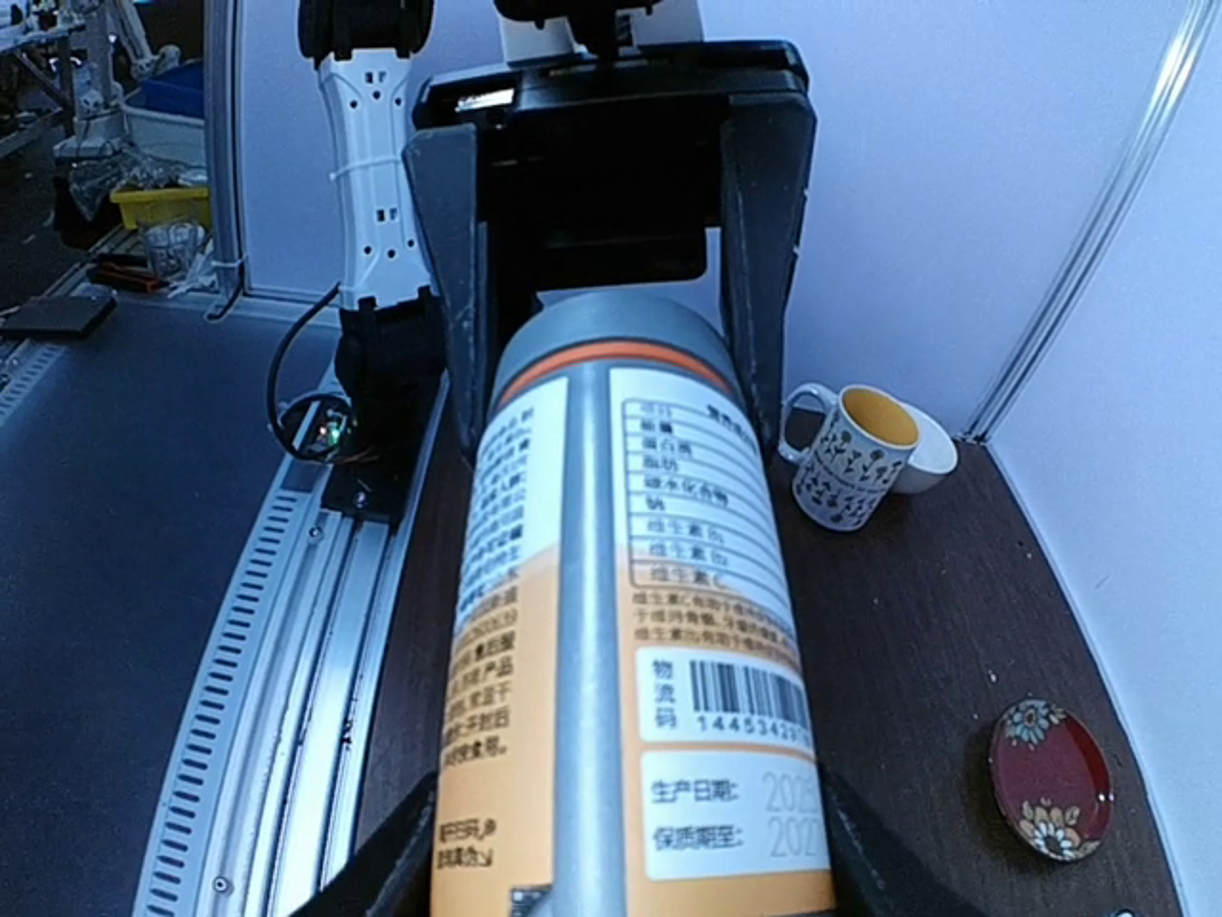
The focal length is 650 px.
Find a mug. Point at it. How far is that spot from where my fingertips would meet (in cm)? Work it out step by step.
Where the fingertips would meet: pixel (631, 801), depth ≈ 9.2 cm
Mug: pixel (850, 434), depth ≈ 54.4 cm
Ahead = object depth - fingertip depth = 54.4 - 9.2 = 45.2 cm
Right of the fingertips ≈ 20.0 cm
Down from the fingertips ≈ -7.2 cm
Distance = √(ahead² + right² + down²) = √(45.2² + 20.0² + (-7.2)²) = 49.9 cm
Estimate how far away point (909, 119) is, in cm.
57.3
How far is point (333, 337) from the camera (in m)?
0.650
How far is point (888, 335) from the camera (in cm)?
75.6
